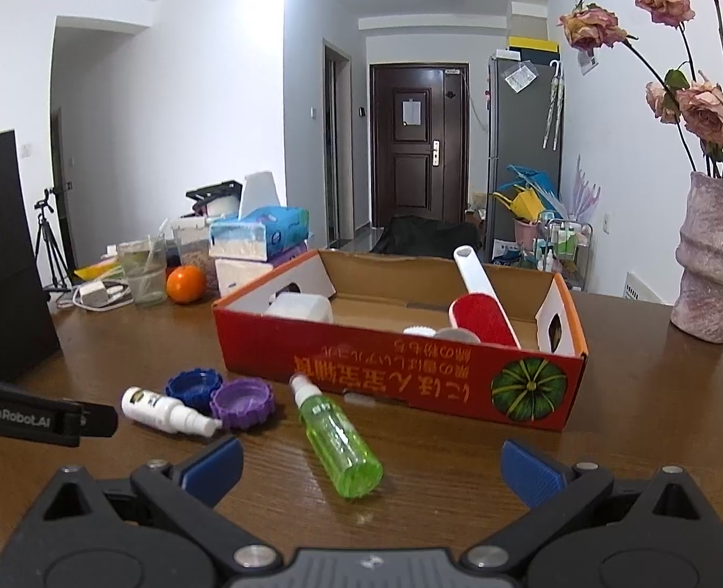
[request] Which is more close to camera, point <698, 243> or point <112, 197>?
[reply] point <698, 243>
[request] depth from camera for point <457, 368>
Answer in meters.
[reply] 0.29
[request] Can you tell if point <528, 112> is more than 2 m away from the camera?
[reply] Yes.
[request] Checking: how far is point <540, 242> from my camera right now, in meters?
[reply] 2.13
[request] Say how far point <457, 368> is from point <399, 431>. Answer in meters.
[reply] 0.07
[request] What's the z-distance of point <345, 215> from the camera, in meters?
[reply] 4.16
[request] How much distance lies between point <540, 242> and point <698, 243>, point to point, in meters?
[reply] 1.83
